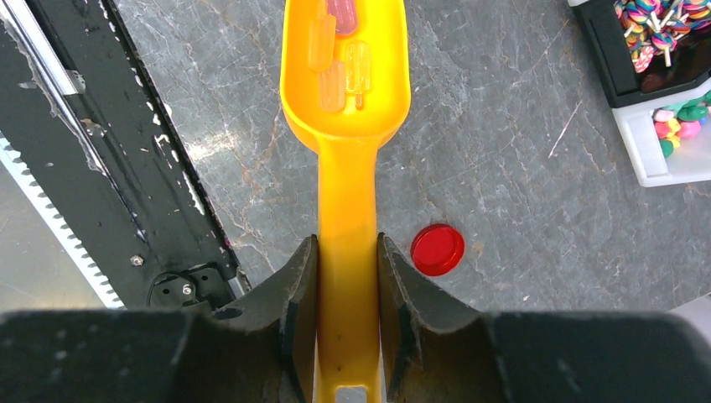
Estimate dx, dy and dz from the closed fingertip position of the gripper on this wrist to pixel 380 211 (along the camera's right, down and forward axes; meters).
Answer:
(0.030, -0.008, 0.245)

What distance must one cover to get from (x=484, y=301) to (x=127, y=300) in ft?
1.383

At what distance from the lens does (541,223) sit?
0.454m

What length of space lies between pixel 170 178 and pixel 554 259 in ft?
1.552

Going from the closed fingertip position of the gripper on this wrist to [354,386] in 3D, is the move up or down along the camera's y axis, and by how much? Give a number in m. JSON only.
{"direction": "down", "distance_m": 0.047}

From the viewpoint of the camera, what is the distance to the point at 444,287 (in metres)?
0.458

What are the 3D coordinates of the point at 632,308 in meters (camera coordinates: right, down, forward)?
(0.438, 0.166, 0.564)

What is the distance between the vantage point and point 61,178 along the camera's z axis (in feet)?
1.009

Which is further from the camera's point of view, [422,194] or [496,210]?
[496,210]

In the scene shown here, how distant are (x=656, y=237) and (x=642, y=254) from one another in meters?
0.030

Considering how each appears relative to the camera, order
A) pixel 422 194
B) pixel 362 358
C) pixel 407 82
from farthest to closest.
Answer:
1. pixel 422 194
2. pixel 407 82
3. pixel 362 358

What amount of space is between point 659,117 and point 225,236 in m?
0.498

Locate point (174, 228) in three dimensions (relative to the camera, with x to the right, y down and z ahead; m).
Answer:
(-0.173, 0.025, 0.349)

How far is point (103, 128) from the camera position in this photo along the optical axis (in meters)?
0.304

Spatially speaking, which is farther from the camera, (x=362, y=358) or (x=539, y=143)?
(x=539, y=143)

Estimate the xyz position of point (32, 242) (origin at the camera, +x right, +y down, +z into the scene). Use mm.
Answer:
(-289, 35, 323)

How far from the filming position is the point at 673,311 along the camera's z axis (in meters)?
0.591

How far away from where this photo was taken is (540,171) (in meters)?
0.423

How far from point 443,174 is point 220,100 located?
0.236 metres

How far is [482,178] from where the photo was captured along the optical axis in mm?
409

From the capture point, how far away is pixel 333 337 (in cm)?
12.5

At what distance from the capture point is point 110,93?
0.971 ft

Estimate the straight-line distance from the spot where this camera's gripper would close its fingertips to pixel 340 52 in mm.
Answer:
95

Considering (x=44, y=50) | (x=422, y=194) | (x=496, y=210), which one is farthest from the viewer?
(x=496, y=210)

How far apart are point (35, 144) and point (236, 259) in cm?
19.4

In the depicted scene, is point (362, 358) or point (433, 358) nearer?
point (433, 358)

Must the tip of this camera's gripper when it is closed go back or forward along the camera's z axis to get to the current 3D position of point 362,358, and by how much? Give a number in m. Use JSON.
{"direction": "back", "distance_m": 0.025}
